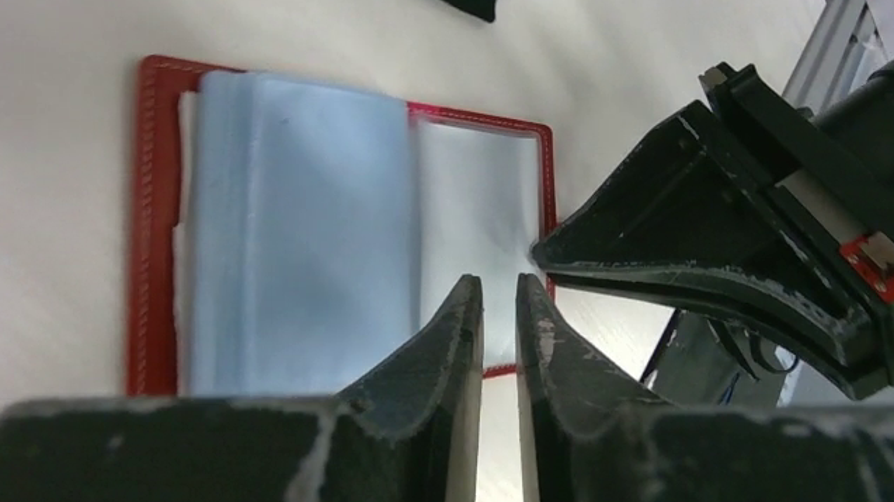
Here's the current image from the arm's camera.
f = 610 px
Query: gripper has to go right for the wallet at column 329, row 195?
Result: no
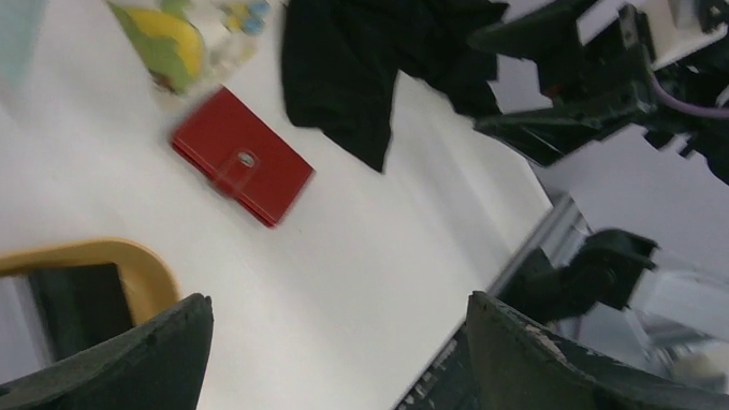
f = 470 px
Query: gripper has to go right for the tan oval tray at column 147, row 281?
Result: no
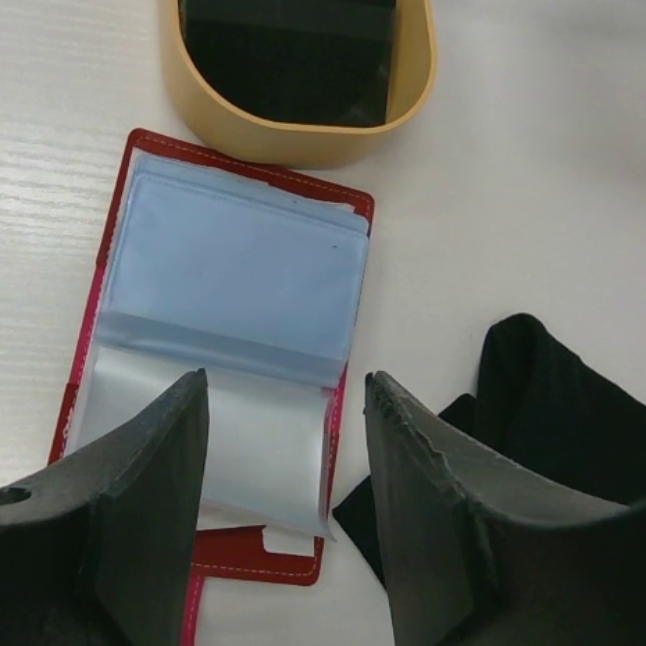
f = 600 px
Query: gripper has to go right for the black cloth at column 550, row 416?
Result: yes
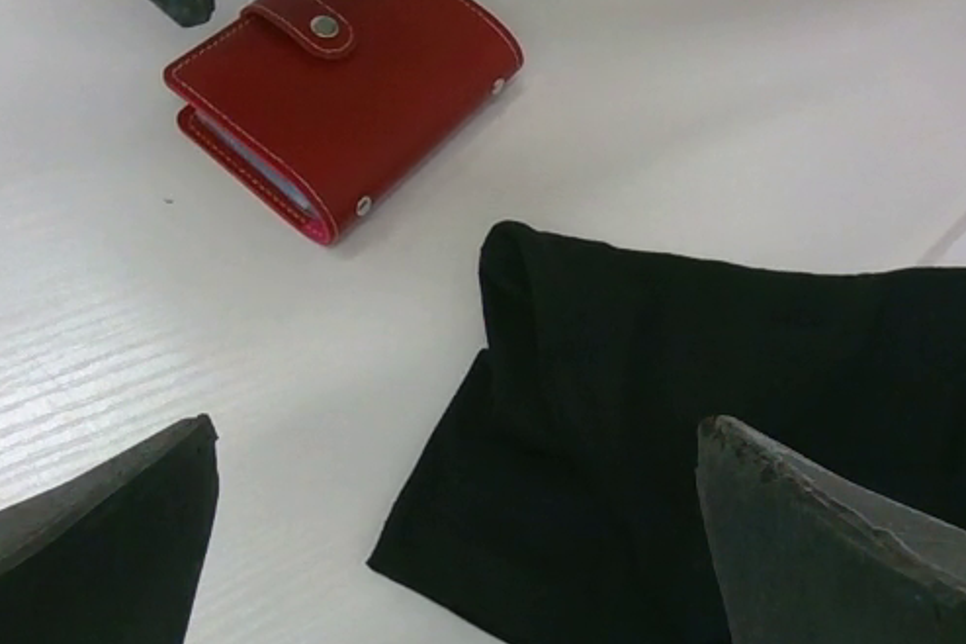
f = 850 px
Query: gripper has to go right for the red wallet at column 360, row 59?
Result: no
